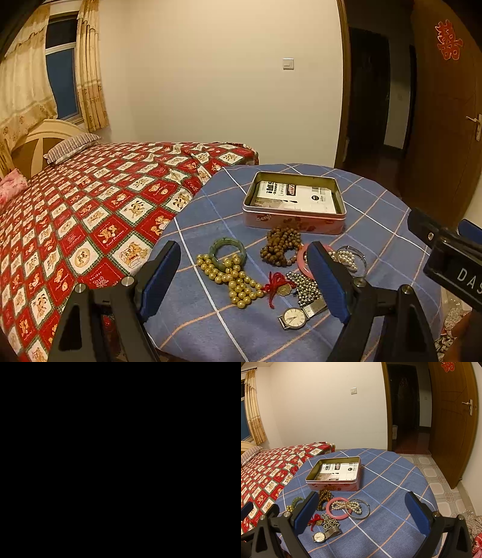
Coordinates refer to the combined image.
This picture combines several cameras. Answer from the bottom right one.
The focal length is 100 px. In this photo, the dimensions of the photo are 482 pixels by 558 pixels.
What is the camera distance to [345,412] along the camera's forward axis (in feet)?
4.624

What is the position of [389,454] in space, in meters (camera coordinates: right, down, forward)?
(0.132, -0.026, 0.483)

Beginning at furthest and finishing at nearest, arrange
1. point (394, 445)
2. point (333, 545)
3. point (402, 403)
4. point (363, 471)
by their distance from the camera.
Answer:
point (402, 403) > point (394, 445) > point (363, 471) > point (333, 545)

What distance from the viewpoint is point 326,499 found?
0.300 metres

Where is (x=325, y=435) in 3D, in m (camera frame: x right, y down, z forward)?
(-0.628, -0.424, 1.669)

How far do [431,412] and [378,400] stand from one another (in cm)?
228.9

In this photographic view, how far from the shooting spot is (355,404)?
1.325m

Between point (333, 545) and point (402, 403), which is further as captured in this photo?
point (402, 403)

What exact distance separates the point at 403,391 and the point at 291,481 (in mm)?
3135

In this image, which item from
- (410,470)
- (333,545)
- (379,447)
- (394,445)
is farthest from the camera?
(394,445)

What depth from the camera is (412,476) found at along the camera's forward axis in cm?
33.7

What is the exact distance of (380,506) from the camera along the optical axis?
10.48 inches

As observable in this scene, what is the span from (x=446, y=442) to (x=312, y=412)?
207.1cm

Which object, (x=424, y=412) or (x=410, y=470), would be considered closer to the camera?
(x=410, y=470)

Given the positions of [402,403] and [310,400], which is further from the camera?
[402,403]

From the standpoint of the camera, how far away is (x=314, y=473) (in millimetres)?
409

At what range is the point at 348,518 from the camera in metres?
0.247

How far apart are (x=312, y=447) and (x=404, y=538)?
2.521 ft

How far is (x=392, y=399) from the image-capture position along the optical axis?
95.37 inches

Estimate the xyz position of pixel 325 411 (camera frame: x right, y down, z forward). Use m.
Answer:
(-0.581, -0.781, 1.440)

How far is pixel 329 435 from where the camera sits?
1656mm

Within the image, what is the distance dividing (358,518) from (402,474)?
0.734 feet

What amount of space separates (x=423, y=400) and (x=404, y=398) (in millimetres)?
627
